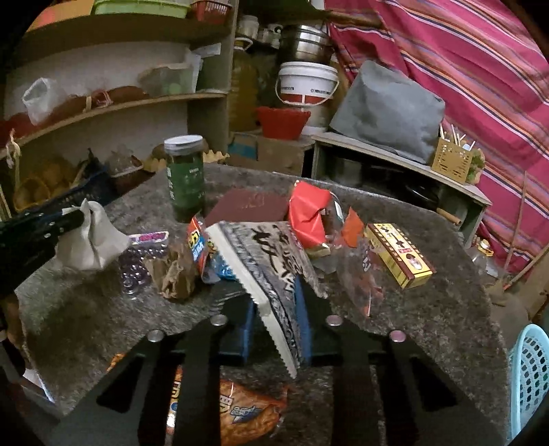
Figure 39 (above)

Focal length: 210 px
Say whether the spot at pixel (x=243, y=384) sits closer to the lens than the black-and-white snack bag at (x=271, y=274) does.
No
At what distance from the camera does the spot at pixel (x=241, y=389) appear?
12.0 cm
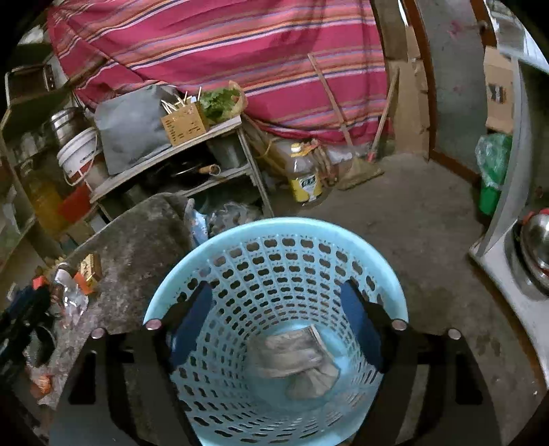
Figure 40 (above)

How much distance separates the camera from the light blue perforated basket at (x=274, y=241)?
26.2 cm
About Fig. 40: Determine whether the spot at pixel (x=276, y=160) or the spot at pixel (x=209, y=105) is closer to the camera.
The spot at pixel (x=209, y=105)
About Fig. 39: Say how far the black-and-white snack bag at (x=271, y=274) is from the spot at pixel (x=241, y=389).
10.0 cm
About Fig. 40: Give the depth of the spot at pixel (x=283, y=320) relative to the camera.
35.9 cm
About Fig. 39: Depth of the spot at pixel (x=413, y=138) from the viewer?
62.7 cm
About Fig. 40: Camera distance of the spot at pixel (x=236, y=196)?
104.2 cm
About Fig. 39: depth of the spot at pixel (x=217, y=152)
84.5 cm
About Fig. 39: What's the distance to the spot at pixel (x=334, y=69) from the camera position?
78.2 cm
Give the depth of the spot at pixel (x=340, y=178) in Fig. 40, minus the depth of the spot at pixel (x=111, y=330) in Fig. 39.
103.7 cm
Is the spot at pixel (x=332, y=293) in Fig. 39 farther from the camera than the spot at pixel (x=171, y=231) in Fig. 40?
No
